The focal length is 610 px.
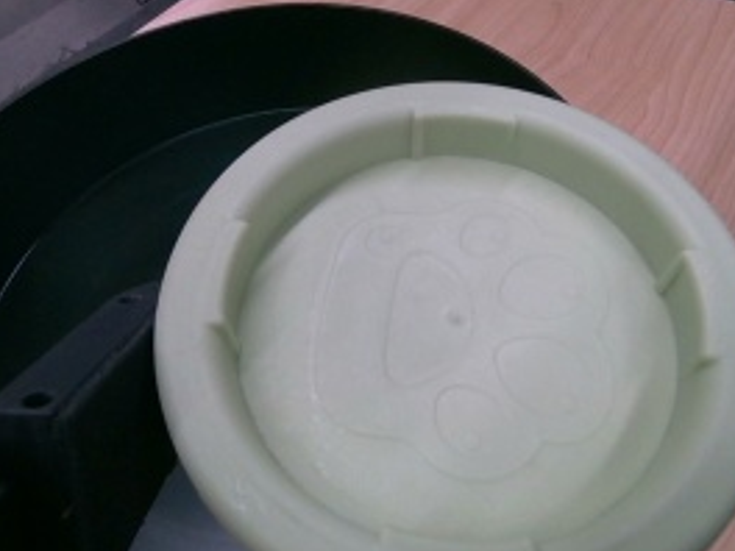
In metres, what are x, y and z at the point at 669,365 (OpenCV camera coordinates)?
(0.041, 0.012, 0.080)

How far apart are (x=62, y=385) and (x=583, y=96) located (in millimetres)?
365

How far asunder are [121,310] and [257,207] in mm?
23

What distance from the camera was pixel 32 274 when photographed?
0.295 meters

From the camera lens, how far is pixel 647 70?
0.375 m

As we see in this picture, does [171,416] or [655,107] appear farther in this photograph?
[655,107]

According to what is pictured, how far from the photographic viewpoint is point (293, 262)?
89 millimetres

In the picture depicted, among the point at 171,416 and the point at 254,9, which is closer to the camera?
the point at 171,416

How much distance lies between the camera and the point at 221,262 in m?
0.080

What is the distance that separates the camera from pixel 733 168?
328 millimetres

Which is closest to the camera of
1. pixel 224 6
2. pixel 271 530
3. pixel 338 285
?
pixel 271 530

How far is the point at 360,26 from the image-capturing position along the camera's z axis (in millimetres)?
297

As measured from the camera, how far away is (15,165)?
28.3 cm

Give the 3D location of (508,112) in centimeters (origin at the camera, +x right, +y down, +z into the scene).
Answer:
(2.2, -2.5, 9.3)

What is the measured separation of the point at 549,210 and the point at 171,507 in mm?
208

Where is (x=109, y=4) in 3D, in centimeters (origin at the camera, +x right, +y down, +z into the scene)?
(-65.1, -68.8, 153.1)

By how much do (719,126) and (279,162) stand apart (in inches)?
13.58

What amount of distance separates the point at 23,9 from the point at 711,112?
67.44 inches

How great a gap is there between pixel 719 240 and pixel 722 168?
294 millimetres

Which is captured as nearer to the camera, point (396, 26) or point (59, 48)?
point (396, 26)

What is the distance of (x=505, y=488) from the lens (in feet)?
0.243

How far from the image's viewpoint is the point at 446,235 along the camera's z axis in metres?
0.091

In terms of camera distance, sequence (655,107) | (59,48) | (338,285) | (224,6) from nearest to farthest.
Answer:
(338,285), (655,107), (224,6), (59,48)
